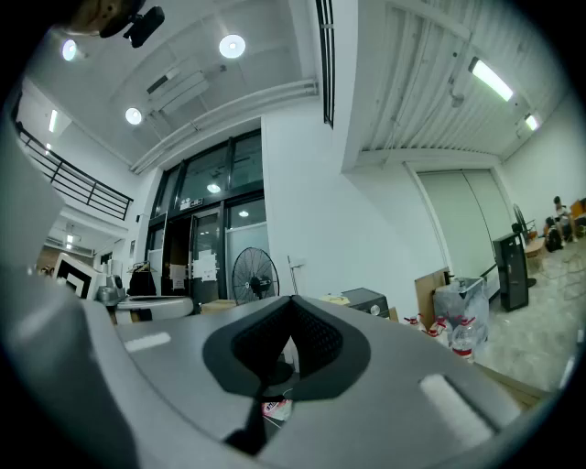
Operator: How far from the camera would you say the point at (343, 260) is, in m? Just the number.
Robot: 1.52
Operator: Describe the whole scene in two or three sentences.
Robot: A wide fisheye view looks past a grey and black gripper into a bright indoor space with white walls and ceiling lights. A dark-framed glass door and windows are on the left, with a black standing fan nearby. On the right are large pale double doors, some clear plastic bottles with red parts, and other items further back.
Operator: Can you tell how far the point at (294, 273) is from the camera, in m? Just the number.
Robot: 1.57
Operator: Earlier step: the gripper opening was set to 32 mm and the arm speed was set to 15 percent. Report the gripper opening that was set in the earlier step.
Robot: 32 mm
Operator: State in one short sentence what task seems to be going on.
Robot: No clear task can be made out, as the gripper is just facing an indoor room without plainly handling anything.
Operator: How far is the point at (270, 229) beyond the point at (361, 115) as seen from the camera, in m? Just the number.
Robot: 0.73
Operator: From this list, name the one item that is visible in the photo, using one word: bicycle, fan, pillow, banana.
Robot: Fan
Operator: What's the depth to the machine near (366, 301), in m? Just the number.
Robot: 0.74
